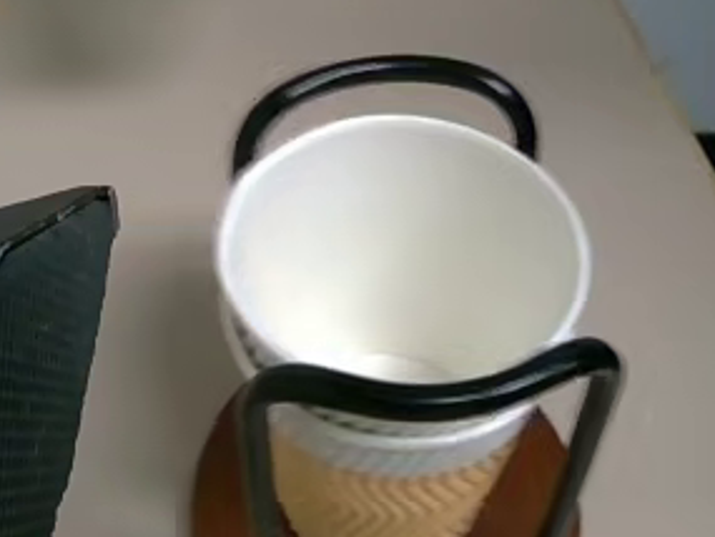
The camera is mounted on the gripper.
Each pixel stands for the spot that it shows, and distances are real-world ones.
| the point at (249,297) → the point at (61,234) length | 12.9 cm |
| which nearer the point at (575,460) or the point at (61,234) | the point at (61,234) |
| est. distance the point at (224,267) to the point at (31,279) | 11.7 cm |
| nearer item, the point at (543,382) vs the point at (249,297) | the point at (543,382) |
| range offset the point at (480,229) behind the point at (31,279) | 14.7 cm |
